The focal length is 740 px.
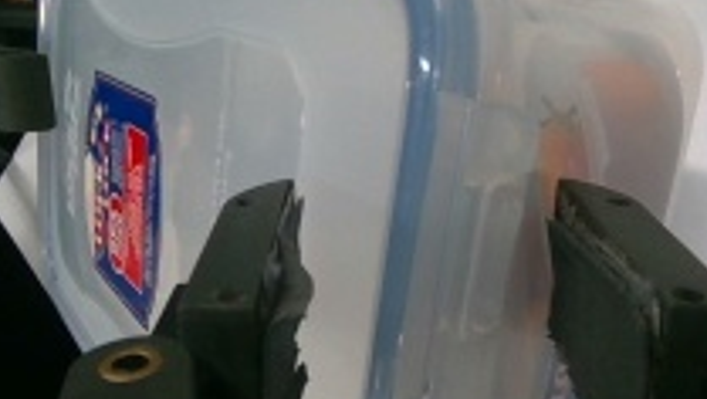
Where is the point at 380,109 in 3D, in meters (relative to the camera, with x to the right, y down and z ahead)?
(0.003, -0.011, 0.092)

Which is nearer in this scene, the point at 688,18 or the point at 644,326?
the point at 644,326

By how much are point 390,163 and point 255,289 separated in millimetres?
25

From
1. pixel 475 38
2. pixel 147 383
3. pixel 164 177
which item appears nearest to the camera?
pixel 147 383

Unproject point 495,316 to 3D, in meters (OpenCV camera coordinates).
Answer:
(0.018, 0.015, 0.091)

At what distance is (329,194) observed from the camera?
0.10 metres

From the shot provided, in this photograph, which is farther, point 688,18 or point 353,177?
point 688,18

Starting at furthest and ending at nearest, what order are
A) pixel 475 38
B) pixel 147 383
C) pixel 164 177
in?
1. pixel 164 177
2. pixel 475 38
3. pixel 147 383

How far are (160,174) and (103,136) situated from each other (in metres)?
0.04

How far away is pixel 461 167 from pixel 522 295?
0.02 meters

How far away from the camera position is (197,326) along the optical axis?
6.9 cm

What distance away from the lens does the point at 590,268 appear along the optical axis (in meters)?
0.08

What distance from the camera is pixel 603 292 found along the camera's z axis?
8.0 cm

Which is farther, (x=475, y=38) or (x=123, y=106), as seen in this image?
(x=123, y=106)

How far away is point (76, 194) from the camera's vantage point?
22.0 centimetres

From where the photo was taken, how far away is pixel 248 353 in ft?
0.23

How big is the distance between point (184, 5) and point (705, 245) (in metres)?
0.13

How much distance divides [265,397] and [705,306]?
0.04 meters

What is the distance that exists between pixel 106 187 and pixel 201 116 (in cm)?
5.6

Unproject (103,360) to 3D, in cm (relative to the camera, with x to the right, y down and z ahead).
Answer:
(-2.2, 1.4, 6.5)

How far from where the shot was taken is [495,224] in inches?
3.47

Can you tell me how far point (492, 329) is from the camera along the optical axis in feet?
0.30

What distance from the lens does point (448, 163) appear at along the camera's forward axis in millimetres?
83
